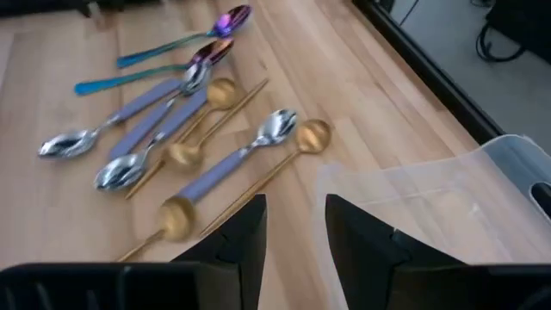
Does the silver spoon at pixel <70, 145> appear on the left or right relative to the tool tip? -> Left, as far as I can tell.
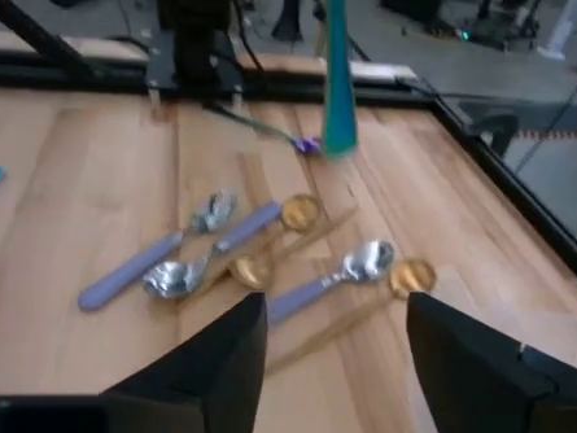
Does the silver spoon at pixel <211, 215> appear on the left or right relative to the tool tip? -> Left, as far as I can tell.
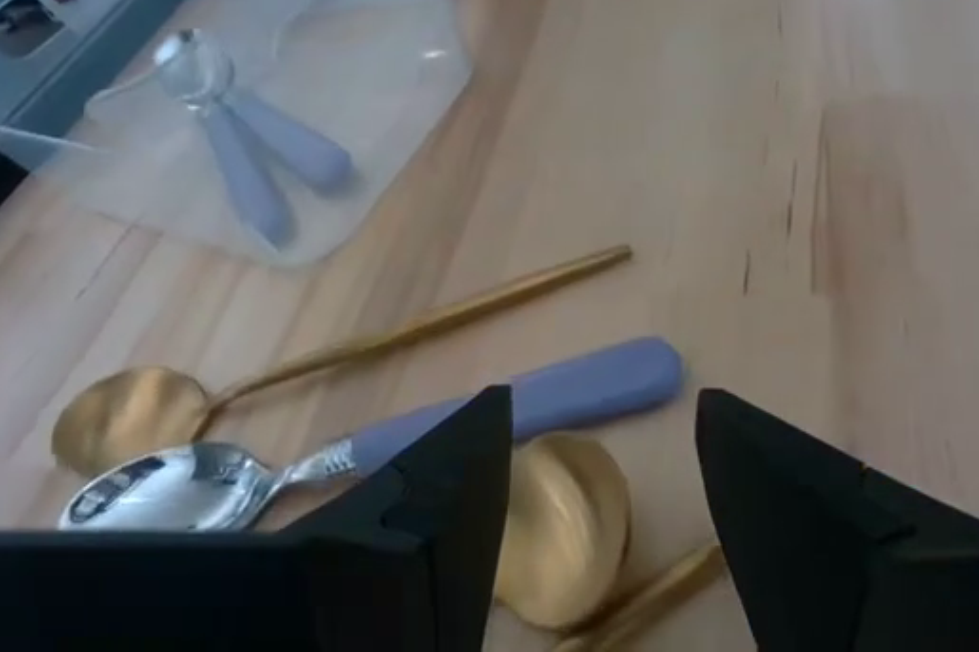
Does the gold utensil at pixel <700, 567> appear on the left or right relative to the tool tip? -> Right, as far as I can tell.
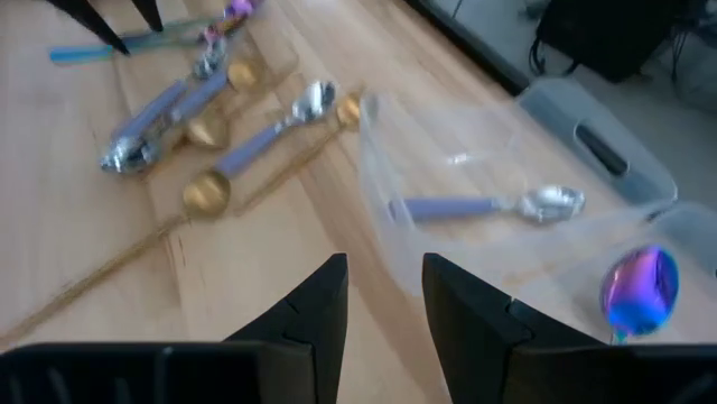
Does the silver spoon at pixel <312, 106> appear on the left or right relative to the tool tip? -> Left, as far as I can tell.
